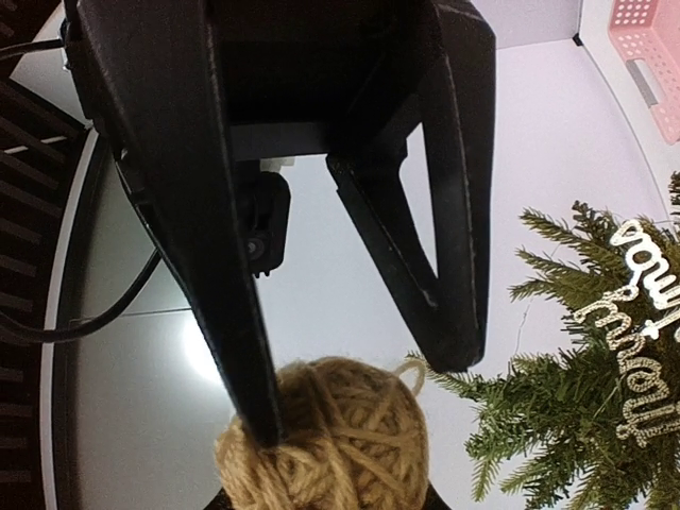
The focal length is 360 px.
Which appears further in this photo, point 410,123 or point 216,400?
point 216,400

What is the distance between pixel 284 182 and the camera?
15.8 centimetres

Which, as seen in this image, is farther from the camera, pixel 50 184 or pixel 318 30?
pixel 50 184

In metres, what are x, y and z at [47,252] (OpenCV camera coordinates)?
(-1.276, 0.016, 1.288)

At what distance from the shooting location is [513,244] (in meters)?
0.577

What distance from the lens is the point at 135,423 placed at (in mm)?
874

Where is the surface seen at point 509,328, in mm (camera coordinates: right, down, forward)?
(297, 133, 541)

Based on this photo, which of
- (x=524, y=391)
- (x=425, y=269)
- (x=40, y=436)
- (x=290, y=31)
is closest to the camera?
(x=290, y=31)

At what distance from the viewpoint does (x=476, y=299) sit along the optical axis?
0.221 feet

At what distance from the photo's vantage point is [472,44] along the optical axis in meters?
0.062

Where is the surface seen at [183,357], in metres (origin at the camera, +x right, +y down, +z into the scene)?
(-0.385, 0.285, 0.866)

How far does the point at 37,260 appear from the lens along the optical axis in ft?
4.104

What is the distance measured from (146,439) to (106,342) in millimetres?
367

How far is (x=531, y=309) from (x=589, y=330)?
0.383 meters

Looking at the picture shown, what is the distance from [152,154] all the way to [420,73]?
0.058 meters

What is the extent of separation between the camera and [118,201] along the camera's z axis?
4.229ft

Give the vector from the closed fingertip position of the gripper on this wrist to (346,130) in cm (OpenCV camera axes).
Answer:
(0.5, -8.9, 1.4)

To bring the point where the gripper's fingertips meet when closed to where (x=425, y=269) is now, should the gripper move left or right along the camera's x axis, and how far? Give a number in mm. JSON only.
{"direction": "right", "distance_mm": 24}

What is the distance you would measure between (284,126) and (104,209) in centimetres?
155.2

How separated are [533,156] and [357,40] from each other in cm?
66.6

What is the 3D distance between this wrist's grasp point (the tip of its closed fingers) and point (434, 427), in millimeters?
548

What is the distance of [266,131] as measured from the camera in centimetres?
10.1

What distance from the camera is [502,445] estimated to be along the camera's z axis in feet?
0.643

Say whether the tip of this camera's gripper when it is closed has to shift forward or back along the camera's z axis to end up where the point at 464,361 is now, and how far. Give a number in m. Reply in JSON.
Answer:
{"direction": "back", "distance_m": 0.021}

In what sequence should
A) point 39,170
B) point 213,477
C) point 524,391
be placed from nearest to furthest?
1. point 524,391
2. point 213,477
3. point 39,170

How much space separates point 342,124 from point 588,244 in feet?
0.522

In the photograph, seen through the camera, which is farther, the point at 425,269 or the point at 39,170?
the point at 39,170
